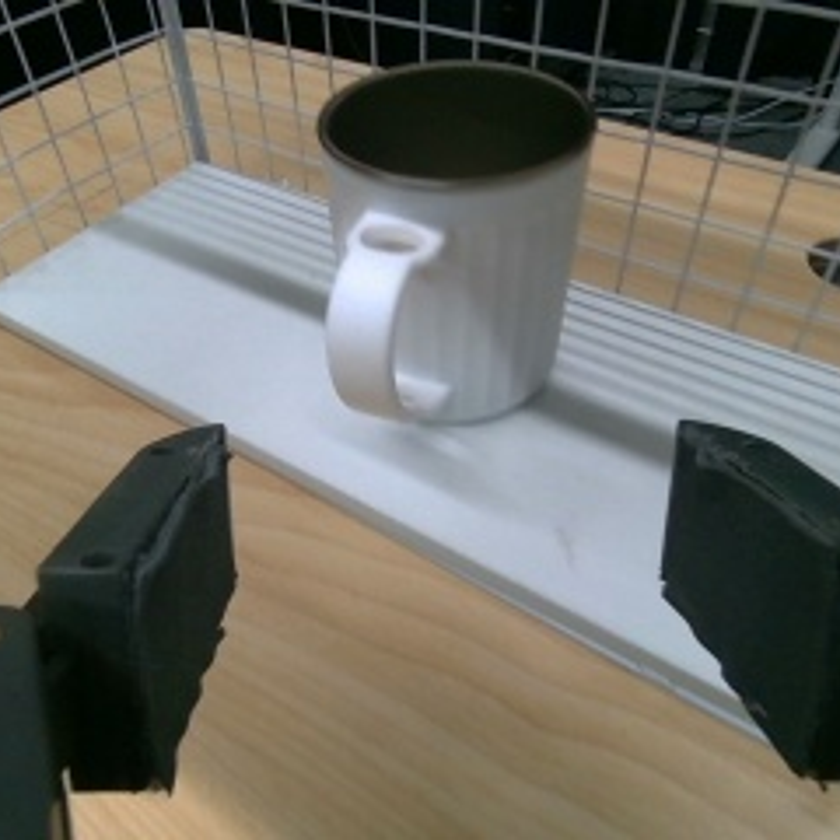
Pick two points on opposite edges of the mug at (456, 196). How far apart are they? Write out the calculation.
True span ≈ 12.6 cm
Edges: (456, 64), (456, 421)
Span in the image = 421 - 64 = 357 px
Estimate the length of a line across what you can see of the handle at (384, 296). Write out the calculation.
True span ≈ 5.7 cm
Edges: (381, 214), (390, 413)
Span in the image = √((390 - 381)² + (413 - 214)²) = 199 px
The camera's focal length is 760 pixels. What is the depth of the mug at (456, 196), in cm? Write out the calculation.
Distance from the camera = focal length × true span / span in the image = 760 × 12.6 / 357 = 26.8 cm
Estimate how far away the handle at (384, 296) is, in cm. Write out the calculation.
Distance from the camera = focal length × true span / span in the image = 760 × 5.7 / 199 = 21.8 cm
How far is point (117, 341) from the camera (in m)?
0.33
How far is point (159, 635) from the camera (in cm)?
7.1
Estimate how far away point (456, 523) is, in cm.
25.5
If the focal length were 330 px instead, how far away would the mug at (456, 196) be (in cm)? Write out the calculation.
Distance from the camera = focal length × true span / span in the image = 330 × 12.6 / 357 = 11.6 cm
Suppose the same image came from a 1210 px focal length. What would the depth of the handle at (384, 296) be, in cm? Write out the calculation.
Distance from the camera = focal length × true span / span in the image = 1210 × 5.7 / 199 = 34.7 cm
